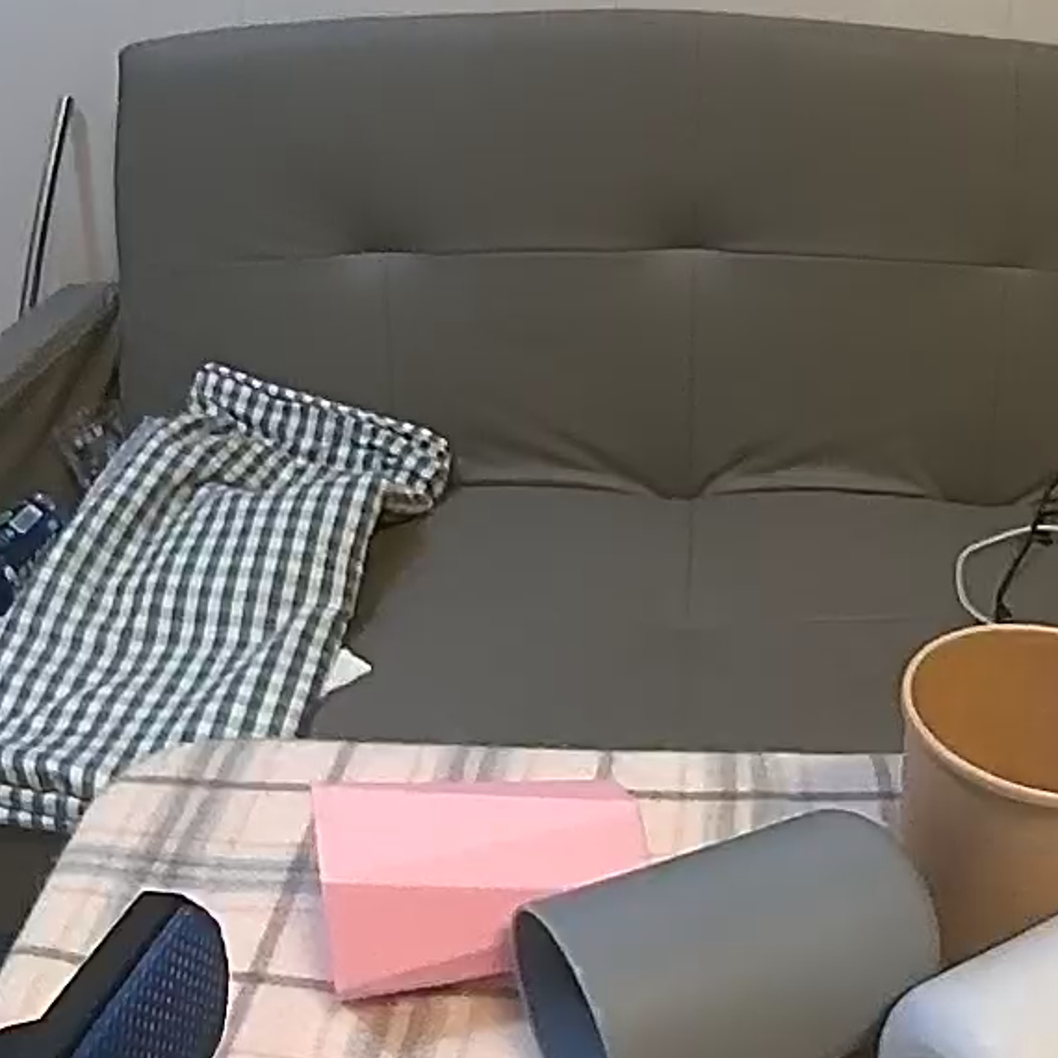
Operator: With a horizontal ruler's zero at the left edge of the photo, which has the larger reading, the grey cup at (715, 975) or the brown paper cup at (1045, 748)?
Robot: the brown paper cup
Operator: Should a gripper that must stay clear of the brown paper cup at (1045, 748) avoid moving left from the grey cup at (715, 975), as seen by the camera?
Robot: no
